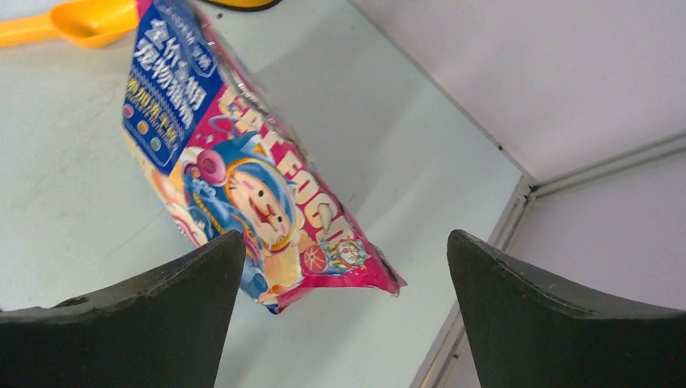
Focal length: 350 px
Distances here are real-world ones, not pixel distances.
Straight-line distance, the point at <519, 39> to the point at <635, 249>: thirty-seven centimetres.
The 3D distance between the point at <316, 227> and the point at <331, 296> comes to twenty-seven centimetres.
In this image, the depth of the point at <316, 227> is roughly twenty-six centimetres.
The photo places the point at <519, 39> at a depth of fifty-eight centimetres.
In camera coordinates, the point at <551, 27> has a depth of fifty-four centimetres.
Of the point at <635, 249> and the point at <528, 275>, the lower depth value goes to the point at <528, 275>.
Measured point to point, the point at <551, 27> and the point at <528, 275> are sixty centimetres apart.
